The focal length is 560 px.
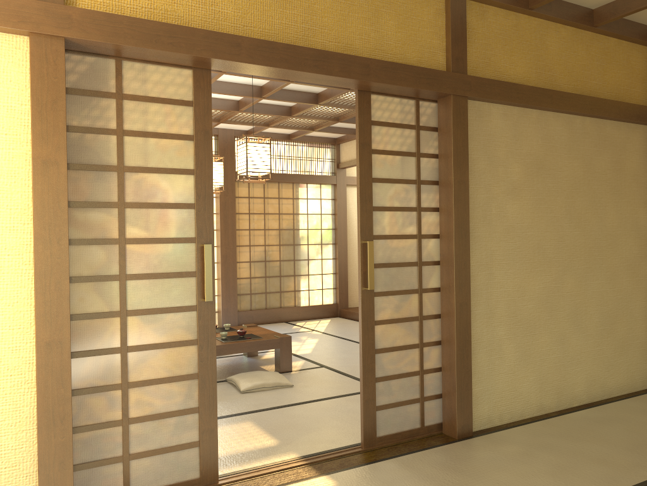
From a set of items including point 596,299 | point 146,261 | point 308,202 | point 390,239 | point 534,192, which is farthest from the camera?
point 308,202

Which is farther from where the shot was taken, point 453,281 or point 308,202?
point 308,202

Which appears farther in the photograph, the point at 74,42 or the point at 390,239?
the point at 390,239

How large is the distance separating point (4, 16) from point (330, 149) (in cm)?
722

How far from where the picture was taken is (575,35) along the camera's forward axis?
14.1 ft

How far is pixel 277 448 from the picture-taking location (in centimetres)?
351

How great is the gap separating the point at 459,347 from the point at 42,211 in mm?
2566

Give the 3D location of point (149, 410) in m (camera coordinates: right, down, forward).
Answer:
(-0.89, 0.85, 2.86)

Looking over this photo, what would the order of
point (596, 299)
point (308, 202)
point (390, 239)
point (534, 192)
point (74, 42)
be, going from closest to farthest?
1. point (74, 42)
2. point (390, 239)
3. point (534, 192)
4. point (596, 299)
5. point (308, 202)

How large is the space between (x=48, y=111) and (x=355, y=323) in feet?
21.7

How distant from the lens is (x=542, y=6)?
402 centimetres

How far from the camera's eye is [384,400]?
358 cm

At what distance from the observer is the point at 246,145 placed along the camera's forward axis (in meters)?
4.57

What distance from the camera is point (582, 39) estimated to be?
4.35m

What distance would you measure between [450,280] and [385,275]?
0.44m

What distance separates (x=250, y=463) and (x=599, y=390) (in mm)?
2867

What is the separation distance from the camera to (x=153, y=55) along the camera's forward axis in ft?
9.05

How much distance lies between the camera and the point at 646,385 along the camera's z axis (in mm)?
4748

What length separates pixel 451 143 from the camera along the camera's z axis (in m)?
3.63

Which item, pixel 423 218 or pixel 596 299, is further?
pixel 596 299

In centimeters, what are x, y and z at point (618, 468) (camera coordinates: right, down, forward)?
(164, 125, 312)

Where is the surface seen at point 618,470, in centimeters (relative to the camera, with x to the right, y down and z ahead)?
(163, 125, 309)

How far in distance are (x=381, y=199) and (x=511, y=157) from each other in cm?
108
